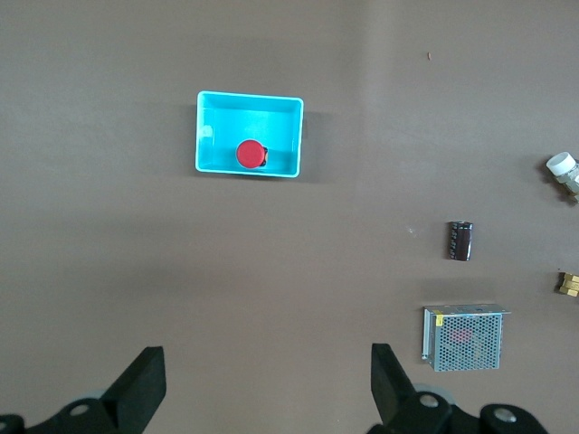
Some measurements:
With respect to the gripper tips, the lateral displacement of the red cap at pixel (x=250, y=151) is 1.9 inches left.
For the fingers to point right at the red cap at pixel (x=250, y=151), the wrist-cam view says move up.
